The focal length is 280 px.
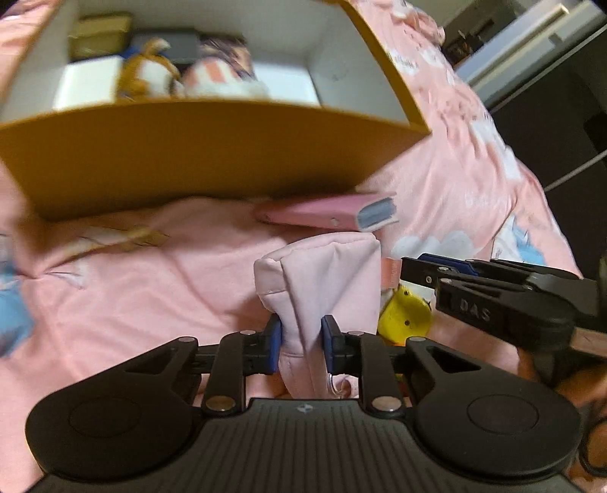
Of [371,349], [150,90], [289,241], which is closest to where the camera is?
[371,349]

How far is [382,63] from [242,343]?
10.30 inches

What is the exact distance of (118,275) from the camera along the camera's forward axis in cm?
16.0

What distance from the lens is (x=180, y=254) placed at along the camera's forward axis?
0.192m

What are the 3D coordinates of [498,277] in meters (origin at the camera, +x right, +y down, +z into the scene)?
(0.149, 0.019, 0.180)

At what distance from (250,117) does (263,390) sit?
0.570ft

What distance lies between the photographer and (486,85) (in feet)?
4.913

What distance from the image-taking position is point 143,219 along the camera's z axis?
18.0 centimetres

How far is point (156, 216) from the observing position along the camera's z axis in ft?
0.606

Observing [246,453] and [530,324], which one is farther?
[530,324]

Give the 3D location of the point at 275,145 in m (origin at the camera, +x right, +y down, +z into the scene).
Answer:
(-0.018, -0.066, 0.165)

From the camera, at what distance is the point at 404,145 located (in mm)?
202

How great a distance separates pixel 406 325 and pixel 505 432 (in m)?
0.226

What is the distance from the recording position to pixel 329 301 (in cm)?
15.1

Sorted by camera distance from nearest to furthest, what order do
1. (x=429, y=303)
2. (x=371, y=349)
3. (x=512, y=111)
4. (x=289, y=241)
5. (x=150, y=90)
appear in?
1. (x=371, y=349)
2. (x=150, y=90)
3. (x=289, y=241)
4. (x=429, y=303)
5. (x=512, y=111)

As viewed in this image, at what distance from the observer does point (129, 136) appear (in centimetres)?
11.2

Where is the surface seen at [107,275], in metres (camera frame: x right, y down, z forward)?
(-0.130, 0.015, 0.155)

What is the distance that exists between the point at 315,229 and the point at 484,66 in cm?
341.3

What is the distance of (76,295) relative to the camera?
135 millimetres

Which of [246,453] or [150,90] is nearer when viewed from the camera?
[246,453]

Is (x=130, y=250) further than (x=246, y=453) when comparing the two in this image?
Yes

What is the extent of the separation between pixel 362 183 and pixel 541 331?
0.690 ft

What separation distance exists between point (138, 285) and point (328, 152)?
16.0cm
